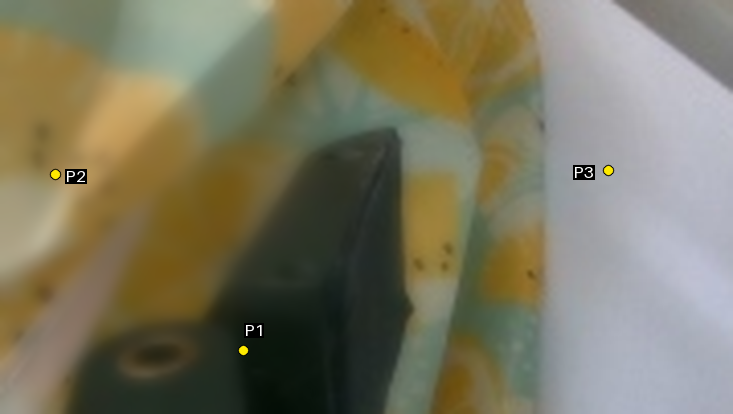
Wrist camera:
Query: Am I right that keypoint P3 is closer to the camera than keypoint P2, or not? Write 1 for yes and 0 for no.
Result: 0
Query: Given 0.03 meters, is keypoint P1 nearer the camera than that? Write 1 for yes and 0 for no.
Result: 0
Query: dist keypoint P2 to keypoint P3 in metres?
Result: Looks like 0.109 meters.
